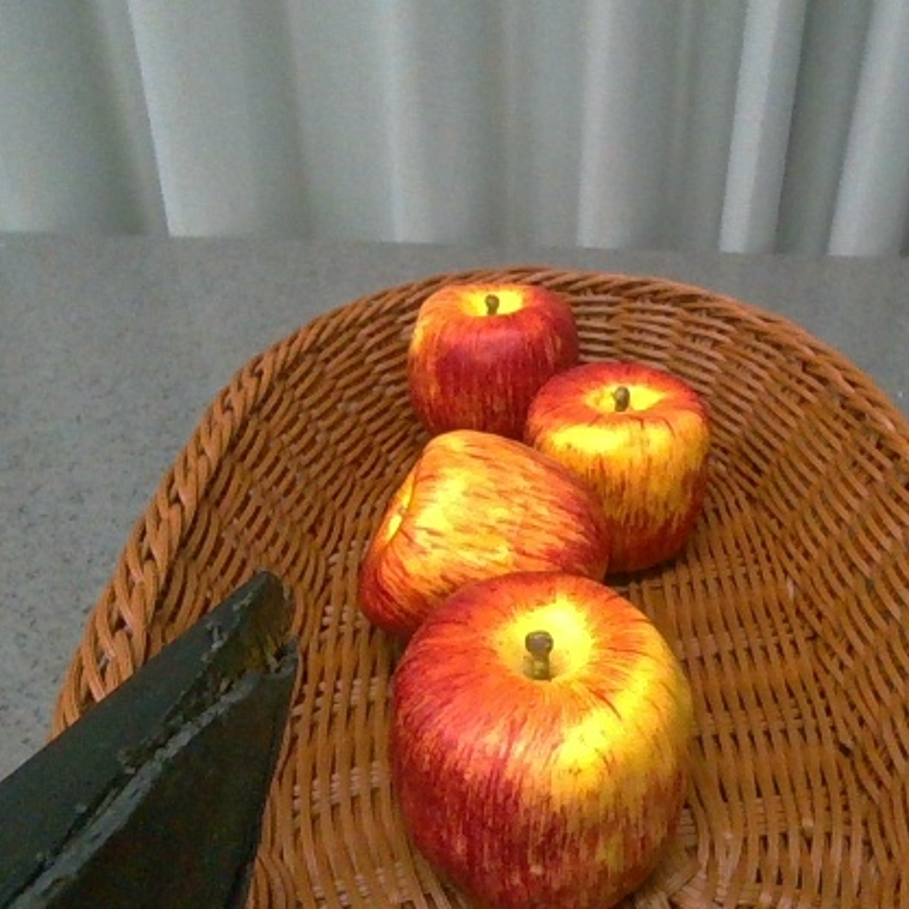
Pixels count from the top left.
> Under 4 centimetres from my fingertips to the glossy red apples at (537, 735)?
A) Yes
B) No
B
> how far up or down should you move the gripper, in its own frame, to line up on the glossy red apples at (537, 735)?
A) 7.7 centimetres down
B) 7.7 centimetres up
A
